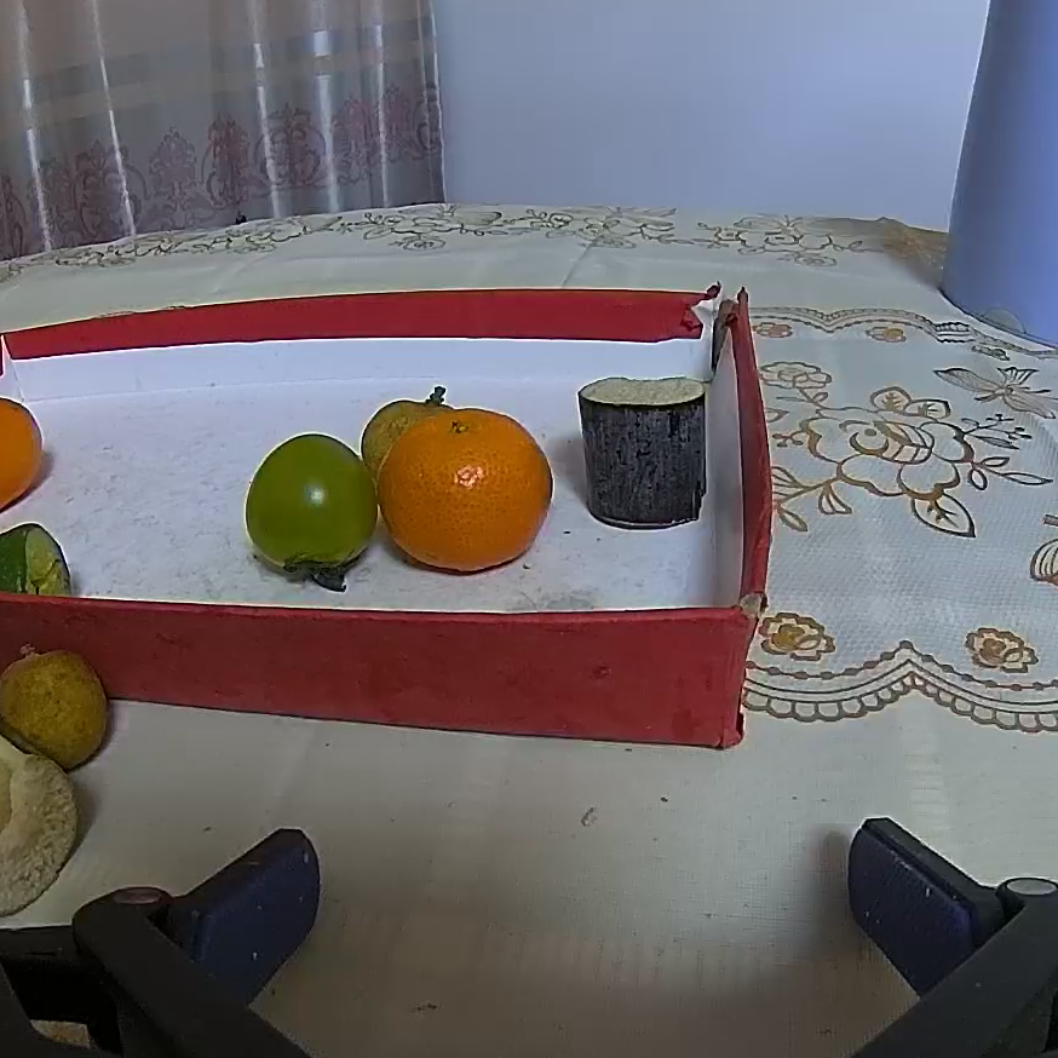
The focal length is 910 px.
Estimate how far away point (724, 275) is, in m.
0.451
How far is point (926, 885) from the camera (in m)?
0.106
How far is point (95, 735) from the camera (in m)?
0.173
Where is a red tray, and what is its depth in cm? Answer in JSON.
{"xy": [304, 656], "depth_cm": 17.1}
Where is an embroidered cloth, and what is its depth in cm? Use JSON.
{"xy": [1018, 547], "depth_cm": 23.9}
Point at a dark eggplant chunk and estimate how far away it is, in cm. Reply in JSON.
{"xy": [645, 450], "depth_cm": 23.1}
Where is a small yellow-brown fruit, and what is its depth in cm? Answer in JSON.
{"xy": [52, 707], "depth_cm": 16.4}
